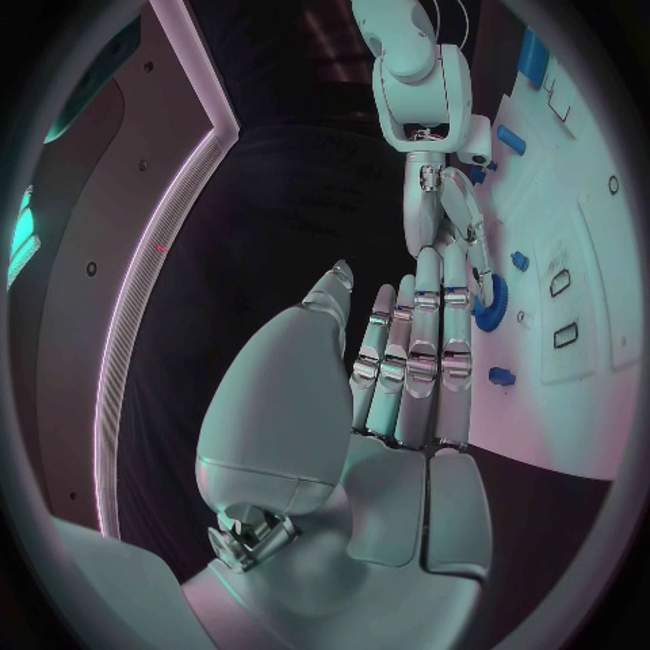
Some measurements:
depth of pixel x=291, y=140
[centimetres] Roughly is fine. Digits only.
95
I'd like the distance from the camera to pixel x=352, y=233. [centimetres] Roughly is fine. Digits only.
69
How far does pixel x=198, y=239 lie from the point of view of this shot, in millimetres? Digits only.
867
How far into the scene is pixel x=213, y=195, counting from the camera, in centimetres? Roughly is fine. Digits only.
96
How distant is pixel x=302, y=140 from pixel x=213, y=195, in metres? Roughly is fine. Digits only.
0.65
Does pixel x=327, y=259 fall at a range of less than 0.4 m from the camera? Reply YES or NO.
NO
